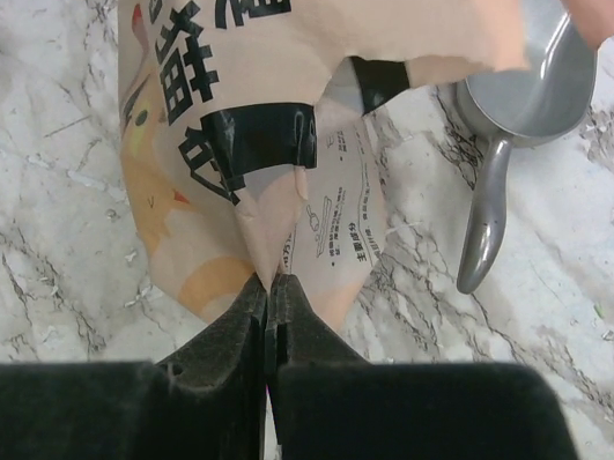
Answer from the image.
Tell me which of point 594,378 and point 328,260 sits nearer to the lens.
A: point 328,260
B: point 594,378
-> A
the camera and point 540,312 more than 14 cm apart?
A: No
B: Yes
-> B
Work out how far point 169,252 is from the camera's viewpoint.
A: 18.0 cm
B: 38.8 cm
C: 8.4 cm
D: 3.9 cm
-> A
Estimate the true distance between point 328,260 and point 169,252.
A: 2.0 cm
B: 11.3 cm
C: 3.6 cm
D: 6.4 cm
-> D
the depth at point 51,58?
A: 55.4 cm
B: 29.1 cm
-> B
